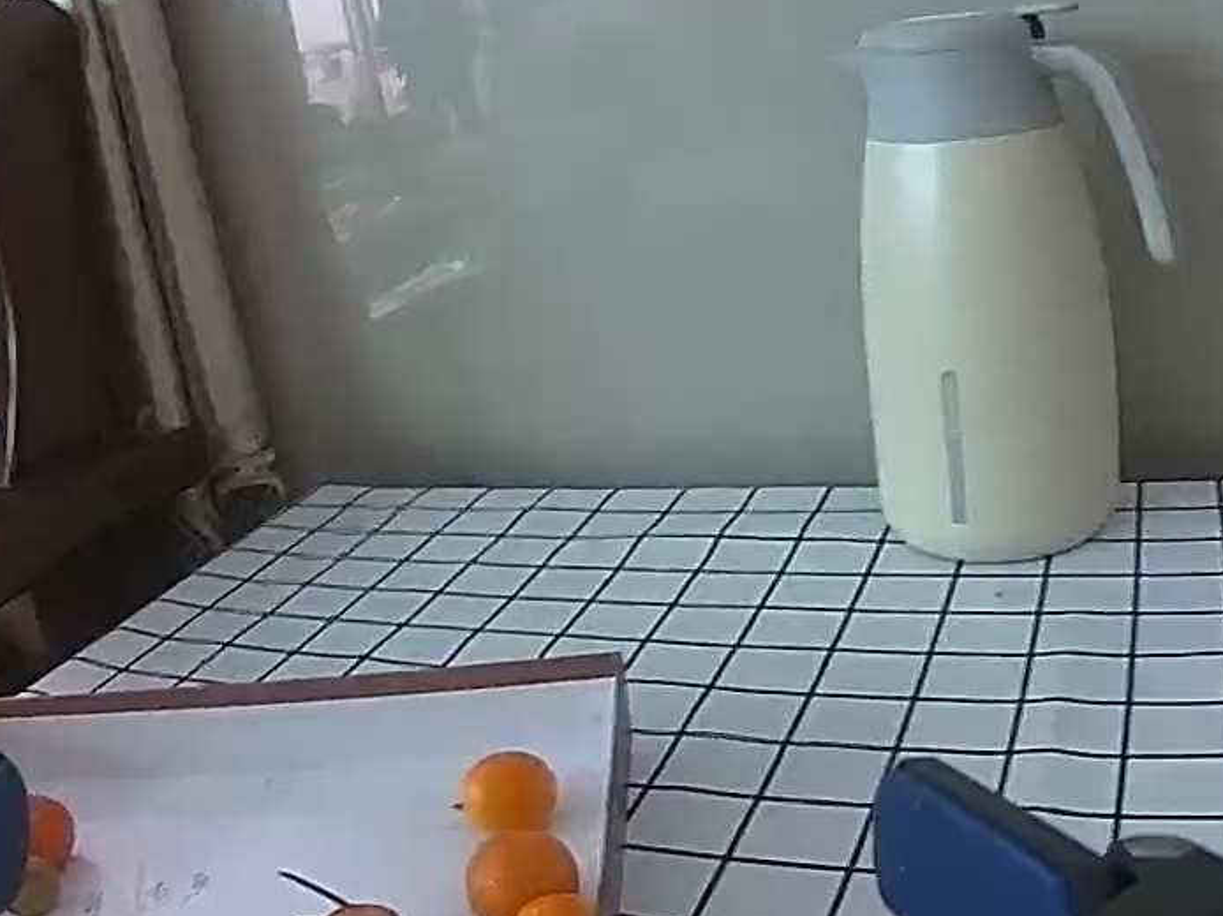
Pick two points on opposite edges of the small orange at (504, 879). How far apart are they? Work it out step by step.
True span ~ 3.8 cm
Edges: (469, 902), (561, 843)
Span in pixels = sqrt((561 - 469)**2 + (902 - 843)**2) = 109 px
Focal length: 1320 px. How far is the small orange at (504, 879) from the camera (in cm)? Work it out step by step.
Distance from the camera = focal length * true span / span in pixels = 1320 * 3.8 / 109 = 46.0 cm
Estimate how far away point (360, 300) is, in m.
0.949
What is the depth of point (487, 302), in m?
0.897
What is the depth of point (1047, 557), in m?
0.634
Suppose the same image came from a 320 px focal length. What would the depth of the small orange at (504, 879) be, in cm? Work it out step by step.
Distance from the camera = focal length * true span / span in pixels = 320 * 3.8 / 109 = 11.2 cm
